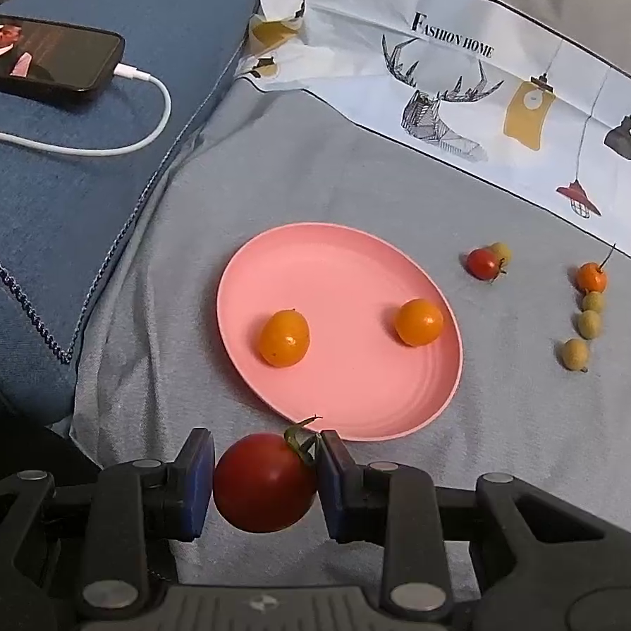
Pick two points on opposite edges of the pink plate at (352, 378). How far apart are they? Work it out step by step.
Physical size ≈ 19.9 cm
Edge pixels: (218, 286), (461, 375)
Size in pixels = √((461 − 218)² + (375 − 286)²) = 259 px
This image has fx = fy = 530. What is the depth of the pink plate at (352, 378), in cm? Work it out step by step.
Depth = focal length × physical size ÷ size in pixels = 530 × 19.9 ÷ 259 = 40.7 cm
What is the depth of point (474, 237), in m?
0.529
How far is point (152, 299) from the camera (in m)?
0.358
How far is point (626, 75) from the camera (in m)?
0.585
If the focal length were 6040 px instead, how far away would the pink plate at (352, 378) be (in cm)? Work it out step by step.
Depth = focal length × physical size ÷ size in pixels = 6040 × 19.9 ÷ 259 = 464.1 cm
